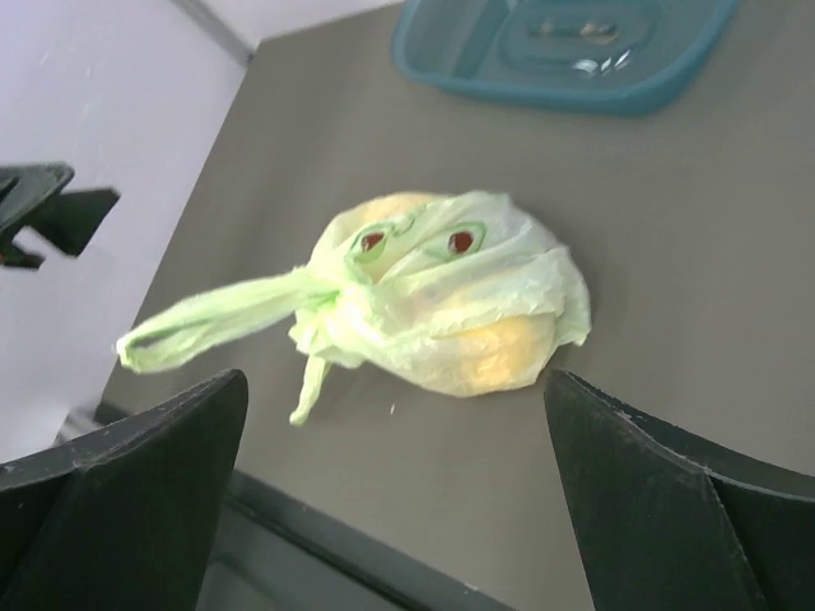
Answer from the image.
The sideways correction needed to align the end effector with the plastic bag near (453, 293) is 0.04 m to the right.
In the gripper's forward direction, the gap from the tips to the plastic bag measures 0.18 m.
